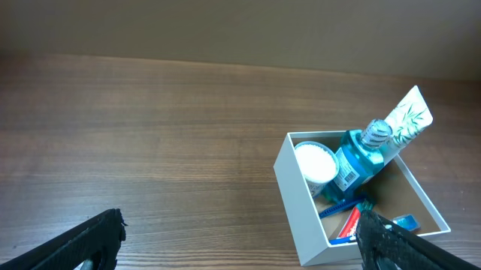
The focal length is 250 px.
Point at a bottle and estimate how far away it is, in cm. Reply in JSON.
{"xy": [358, 154], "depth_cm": 36.7}
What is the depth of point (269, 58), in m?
0.68
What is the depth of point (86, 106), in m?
0.52
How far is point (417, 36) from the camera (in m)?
0.66
